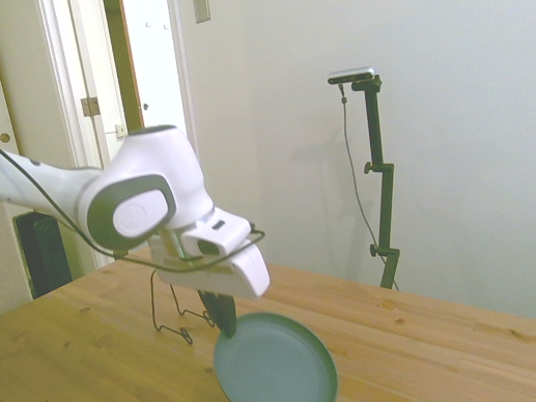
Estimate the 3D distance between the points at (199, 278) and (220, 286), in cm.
3.7
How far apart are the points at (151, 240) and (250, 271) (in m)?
0.195
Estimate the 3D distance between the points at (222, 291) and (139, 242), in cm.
16.2
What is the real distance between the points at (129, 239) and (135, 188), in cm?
6.1
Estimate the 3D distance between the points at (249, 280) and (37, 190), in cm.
29.8
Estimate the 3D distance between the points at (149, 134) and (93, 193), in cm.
9.9
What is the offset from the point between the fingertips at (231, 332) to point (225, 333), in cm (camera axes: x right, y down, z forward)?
-1.0, -0.1, -0.9
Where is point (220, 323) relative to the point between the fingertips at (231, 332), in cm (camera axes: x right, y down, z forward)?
-1.8, -1.7, -1.3
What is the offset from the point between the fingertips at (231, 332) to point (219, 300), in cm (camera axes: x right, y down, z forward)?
-2.0, -6.1, -4.1
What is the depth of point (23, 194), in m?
0.516
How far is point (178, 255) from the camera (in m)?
0.560
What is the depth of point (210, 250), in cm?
53.1
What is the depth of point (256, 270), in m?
0.541
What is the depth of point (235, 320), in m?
0.644
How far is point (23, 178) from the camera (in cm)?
51.3
